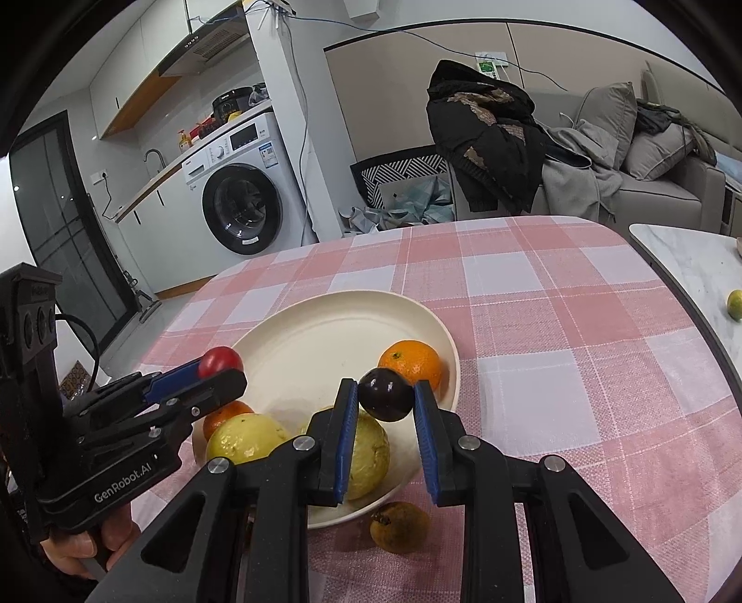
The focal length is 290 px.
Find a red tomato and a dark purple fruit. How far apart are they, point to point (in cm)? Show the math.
Red tomato: pixel (220, 359), depth ≈ 14.4 cm
Dark purple fruit: pixel (385, 392), depth ≈ 11.2 cm
Difference in the image plane ≈ 9.6 cm
Depth difference = 14.4 - 11.2 = 3.2 cm
Straight-line distance = √(difference in the image plane² + depth difference²) = √(9.6² + 3.2²) = 10.1 cm
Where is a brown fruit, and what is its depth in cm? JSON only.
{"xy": [400, 526], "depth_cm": 10.0}
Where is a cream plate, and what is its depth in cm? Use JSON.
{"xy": [297, 356], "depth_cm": 23.6}
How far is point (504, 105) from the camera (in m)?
0.697
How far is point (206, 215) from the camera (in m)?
1.193
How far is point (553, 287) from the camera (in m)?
0.229
